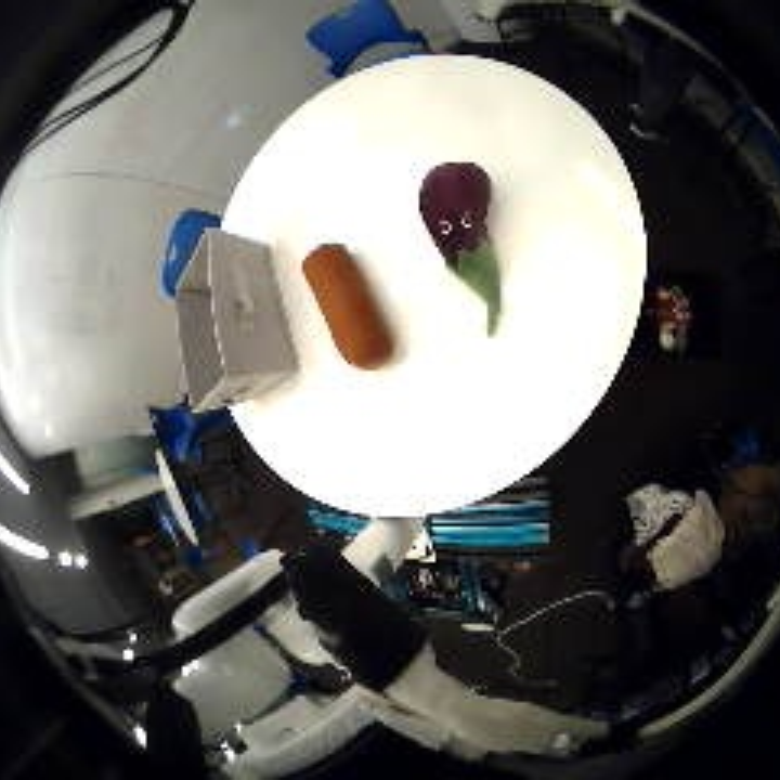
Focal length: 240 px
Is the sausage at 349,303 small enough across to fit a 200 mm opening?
Yes.
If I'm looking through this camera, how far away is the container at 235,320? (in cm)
Approximately 36.9 cm.
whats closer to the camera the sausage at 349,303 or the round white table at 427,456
The sausage.
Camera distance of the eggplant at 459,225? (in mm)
Approximately 246 mm.
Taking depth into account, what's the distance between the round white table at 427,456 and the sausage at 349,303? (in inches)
Approximately 9.9 in.
